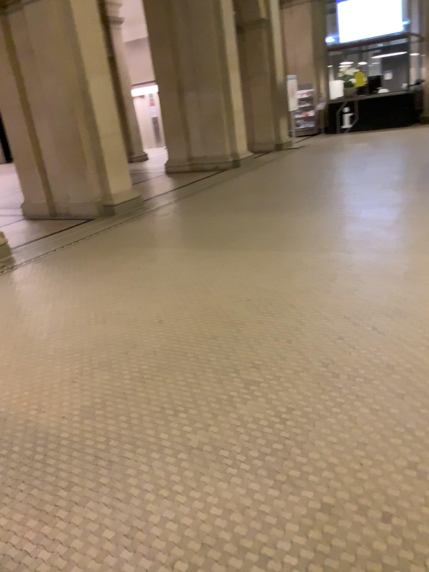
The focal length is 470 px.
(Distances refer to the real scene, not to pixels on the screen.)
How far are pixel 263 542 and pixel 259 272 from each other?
258 cm

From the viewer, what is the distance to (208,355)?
277 centimetres

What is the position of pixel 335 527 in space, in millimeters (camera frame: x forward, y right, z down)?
(1565, 405, 823)

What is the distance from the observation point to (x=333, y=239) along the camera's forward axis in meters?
4.53

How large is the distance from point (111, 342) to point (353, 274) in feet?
6.16

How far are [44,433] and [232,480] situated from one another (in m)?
1.00

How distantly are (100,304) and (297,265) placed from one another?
1.66 m

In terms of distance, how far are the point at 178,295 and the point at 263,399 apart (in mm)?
1596

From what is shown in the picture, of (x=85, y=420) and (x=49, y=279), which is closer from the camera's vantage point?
(x=85, y=420)

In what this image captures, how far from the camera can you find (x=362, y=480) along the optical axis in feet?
5.68

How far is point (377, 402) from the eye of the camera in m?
2.15

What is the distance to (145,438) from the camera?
214 cm

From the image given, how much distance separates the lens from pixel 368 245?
421cm

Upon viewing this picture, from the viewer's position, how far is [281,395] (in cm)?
230

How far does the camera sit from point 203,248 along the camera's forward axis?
4.80m

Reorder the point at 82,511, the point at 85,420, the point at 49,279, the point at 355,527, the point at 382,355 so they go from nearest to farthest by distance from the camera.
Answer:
the point at 355,527
the point at 82,511
the point at 85,420
the point at 382,355
the point at 49,279

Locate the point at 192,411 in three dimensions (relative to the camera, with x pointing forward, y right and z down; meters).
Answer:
(2.28, -0.10, 0.64)

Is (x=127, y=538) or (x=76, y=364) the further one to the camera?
(x=76, y=364)

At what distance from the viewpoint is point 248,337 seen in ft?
9.55

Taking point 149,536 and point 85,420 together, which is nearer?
point 149,536

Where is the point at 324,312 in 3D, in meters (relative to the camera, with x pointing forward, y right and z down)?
(3.09, 0.73, 0.22)

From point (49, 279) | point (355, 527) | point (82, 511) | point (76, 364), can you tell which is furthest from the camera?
point (49, 279)

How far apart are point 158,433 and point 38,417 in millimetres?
690
